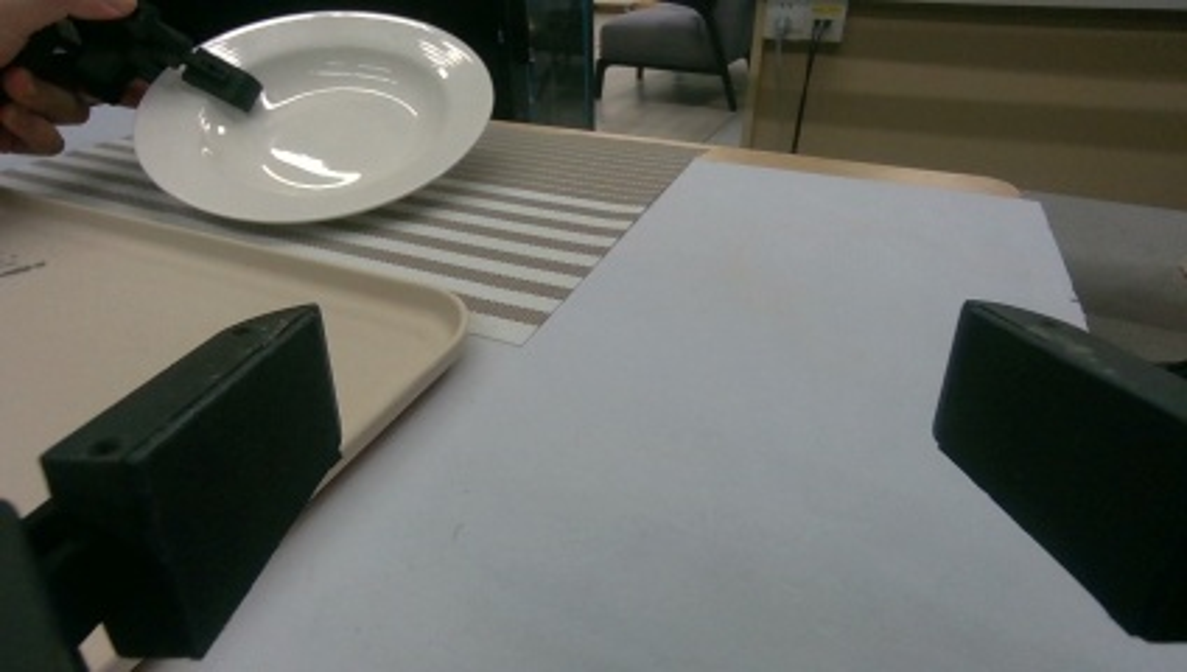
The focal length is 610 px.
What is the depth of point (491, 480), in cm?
18.8
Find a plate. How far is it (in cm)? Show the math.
Position in the image: (314, 113)
Edges: (135, 117), (488, 117)
Size in the image = 488 − 135 = 353 px
Actual size ≈ 21.2 cm
Depth = focal length × actual size ÷ size in the image = 610 × 21.2 ÷ 353 = 36.6 cm
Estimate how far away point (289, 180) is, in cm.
37.2
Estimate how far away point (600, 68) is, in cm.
315.2
